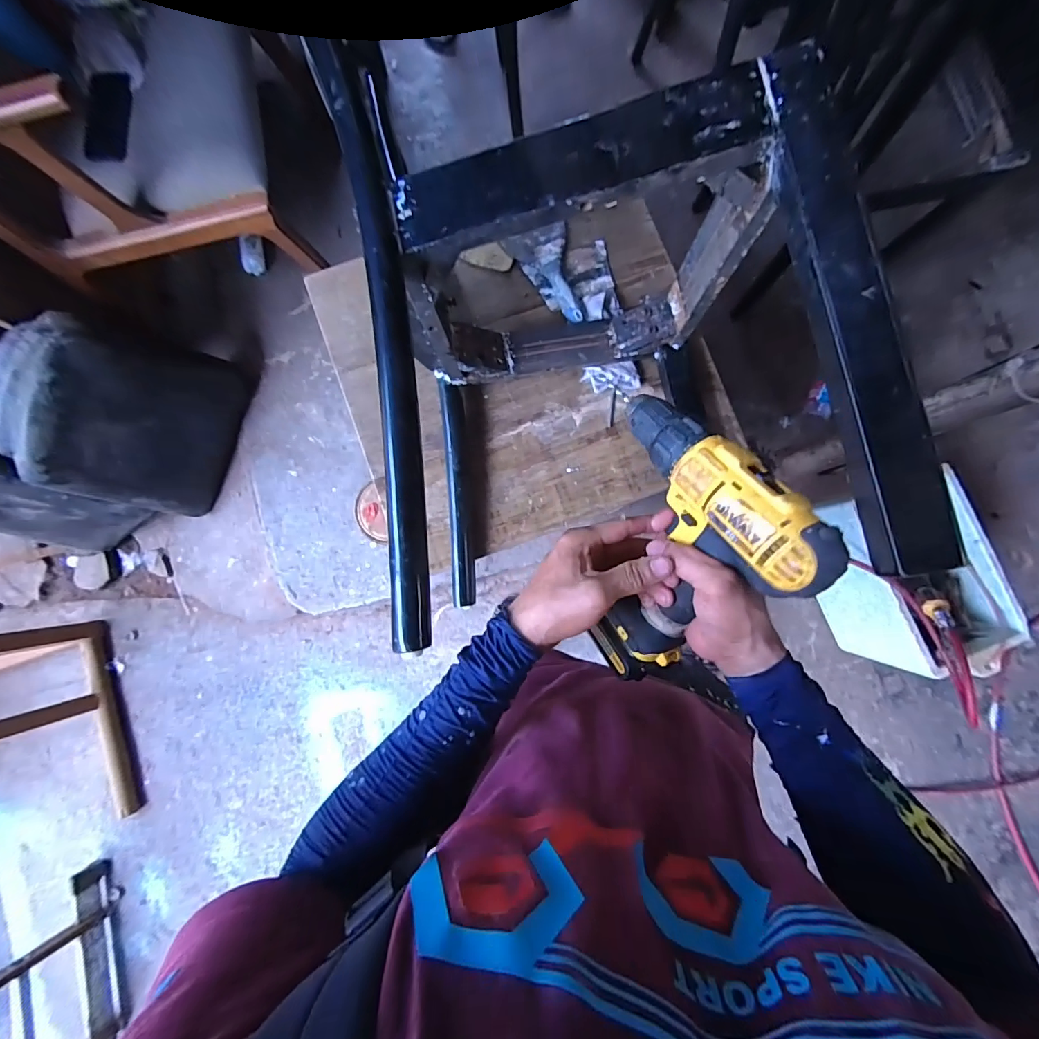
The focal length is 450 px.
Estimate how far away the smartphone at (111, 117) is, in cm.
86.7
